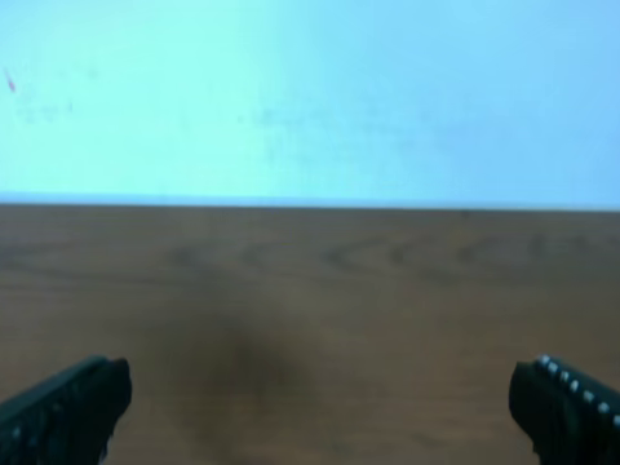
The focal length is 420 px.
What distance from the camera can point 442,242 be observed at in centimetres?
62.3

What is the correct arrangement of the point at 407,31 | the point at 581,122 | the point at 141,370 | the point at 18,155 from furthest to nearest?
the point at 581,122 → the point at 18,155 → the point at 407,31 → the point at 141,370

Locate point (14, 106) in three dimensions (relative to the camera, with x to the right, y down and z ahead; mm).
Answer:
(-329, -140, 473)

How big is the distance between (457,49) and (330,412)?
43.7cm

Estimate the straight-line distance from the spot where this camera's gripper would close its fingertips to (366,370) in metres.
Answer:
0.39

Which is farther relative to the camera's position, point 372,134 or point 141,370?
point 372,134

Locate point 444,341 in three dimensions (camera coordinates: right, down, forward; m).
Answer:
(0.162, 0.131, 0.498)

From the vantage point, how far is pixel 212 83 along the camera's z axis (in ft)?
1.59

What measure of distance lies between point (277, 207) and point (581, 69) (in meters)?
0.46

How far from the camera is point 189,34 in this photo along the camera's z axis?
0.45 m

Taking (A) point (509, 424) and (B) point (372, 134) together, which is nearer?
(A) point (509, 424)

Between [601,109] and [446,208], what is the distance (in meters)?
0.26

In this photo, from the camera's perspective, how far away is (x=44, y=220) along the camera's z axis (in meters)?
0.55

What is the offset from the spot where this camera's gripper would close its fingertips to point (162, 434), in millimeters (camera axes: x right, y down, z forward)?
(-137, 150, 288)

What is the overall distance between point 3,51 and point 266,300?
380mm

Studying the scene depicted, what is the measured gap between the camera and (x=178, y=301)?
488 mm

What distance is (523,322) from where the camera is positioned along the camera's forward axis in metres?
0.54

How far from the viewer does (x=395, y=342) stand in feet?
1.60

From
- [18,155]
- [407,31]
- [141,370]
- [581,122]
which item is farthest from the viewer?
[581,122]

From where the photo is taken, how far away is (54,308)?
0.46 metres

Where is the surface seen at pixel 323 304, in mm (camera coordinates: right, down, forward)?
(17, 87, 512)

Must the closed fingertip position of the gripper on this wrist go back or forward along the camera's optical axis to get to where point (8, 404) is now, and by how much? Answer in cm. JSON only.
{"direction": "back", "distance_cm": 2.7}

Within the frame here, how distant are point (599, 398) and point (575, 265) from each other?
663 mm

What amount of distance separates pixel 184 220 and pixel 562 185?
0.61m

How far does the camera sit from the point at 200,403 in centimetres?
40.8

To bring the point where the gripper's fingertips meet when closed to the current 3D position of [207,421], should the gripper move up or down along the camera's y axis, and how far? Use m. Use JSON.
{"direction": "down", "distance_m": 0.145}
